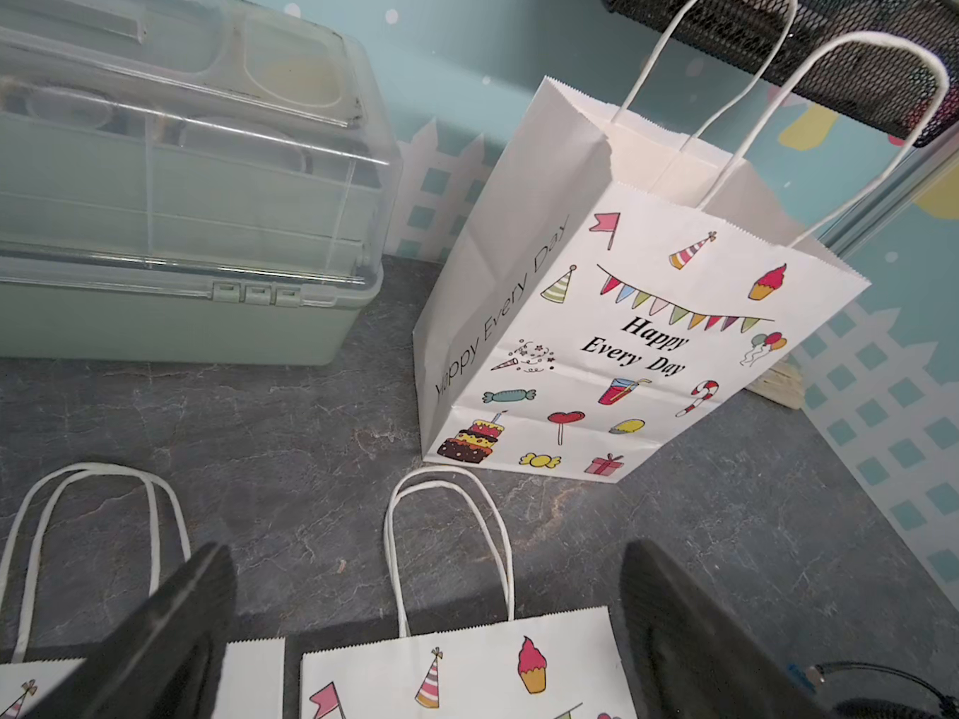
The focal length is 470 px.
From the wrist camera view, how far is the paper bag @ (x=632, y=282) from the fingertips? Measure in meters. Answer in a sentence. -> It's 0.244 m.
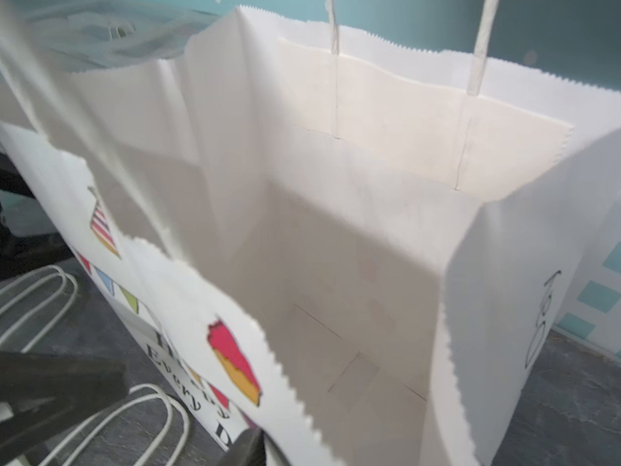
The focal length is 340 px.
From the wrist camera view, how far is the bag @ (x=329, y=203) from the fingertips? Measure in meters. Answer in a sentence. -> It's 0.161 m.
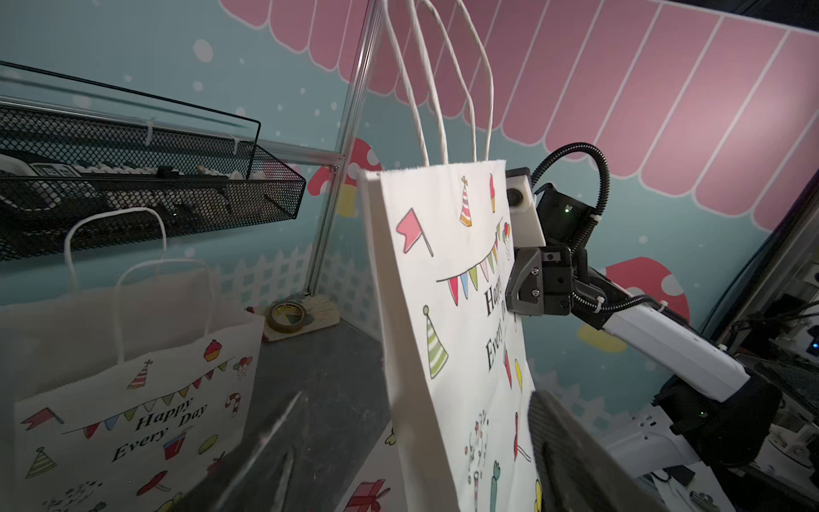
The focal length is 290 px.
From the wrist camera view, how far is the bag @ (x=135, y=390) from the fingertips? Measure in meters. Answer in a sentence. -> It's 0.343 m.
